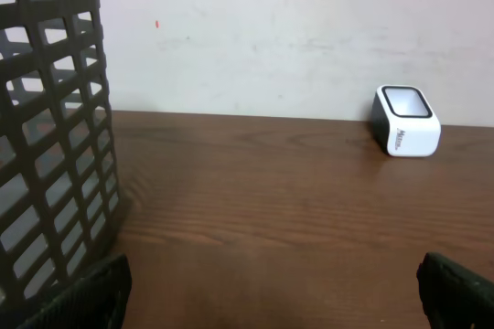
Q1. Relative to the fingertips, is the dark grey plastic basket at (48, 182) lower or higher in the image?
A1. Higher

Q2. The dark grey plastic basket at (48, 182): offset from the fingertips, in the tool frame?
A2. Left 14.3 cm, down 2.0 cm and forward 9.3 cm

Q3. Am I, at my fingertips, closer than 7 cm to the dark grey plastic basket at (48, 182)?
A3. No

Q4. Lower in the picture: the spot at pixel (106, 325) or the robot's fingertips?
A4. The spot at pixel (106, 325)

